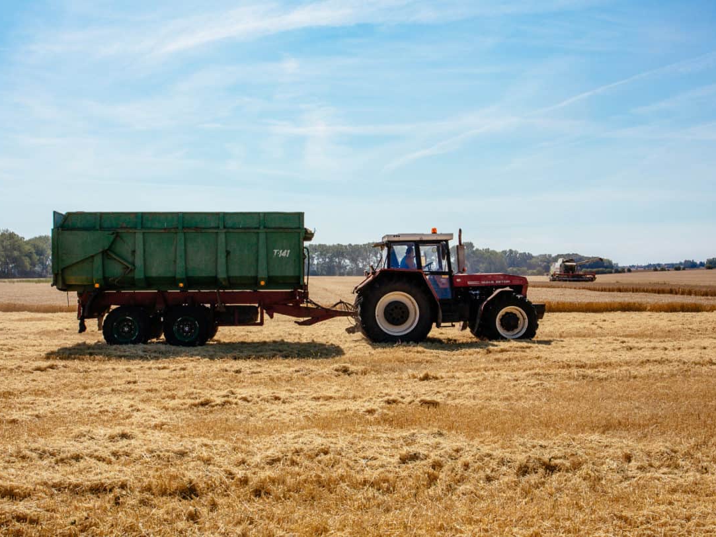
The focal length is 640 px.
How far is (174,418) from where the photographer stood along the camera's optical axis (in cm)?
726

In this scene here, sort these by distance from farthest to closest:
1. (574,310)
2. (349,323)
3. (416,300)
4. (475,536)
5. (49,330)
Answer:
(574,310), (349,323), (49,330), (416,300), (475,536)

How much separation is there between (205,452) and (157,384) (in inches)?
152

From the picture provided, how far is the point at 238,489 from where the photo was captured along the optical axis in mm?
4997

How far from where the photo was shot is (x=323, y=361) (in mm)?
11530

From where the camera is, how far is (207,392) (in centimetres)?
875

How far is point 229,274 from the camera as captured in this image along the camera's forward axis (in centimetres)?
1396

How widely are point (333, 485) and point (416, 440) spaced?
1362 millimetres

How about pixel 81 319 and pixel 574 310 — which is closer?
pixel 81 319

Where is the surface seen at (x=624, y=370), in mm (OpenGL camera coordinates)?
(4299, -1649, -10265)

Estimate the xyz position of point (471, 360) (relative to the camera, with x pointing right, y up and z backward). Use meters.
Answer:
(2.09, -1.69, -11.74)

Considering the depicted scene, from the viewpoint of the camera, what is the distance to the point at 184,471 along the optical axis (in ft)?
17.3

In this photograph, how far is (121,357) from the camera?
477 inches

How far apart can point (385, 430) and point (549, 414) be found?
198 cm

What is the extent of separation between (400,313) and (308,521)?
9.74 m

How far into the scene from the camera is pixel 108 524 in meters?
4.37

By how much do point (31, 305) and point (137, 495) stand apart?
82.0 feet

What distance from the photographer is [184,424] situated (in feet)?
22.8

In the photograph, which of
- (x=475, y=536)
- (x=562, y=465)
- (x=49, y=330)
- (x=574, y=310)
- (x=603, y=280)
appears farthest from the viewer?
(x=603, y=280)

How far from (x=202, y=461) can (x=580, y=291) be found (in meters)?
37.3

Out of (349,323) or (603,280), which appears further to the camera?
(603,280)

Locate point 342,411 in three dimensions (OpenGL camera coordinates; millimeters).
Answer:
(-180, -1688, -7564)

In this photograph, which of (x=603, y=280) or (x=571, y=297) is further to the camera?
(x=603, y=280)
